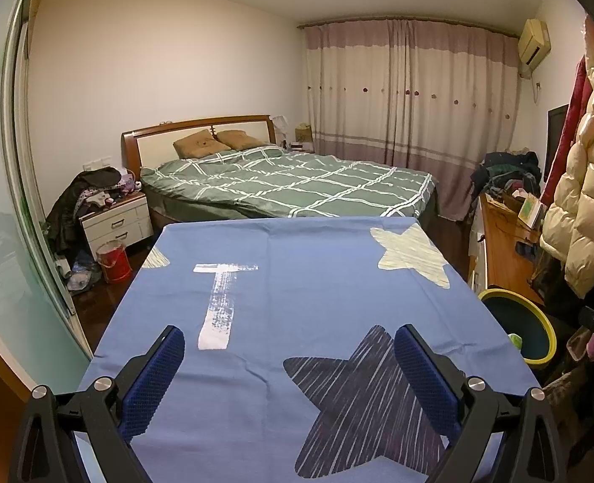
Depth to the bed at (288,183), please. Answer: 1.69 meters
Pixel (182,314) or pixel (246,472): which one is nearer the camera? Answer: pixel (246,472)
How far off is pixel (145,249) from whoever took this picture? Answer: 1.97 meters
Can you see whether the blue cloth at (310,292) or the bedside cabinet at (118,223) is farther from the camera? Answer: the bedside cabinet
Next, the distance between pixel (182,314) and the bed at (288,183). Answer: 1.44 meters
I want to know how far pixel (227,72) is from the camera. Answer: 2.45 meters
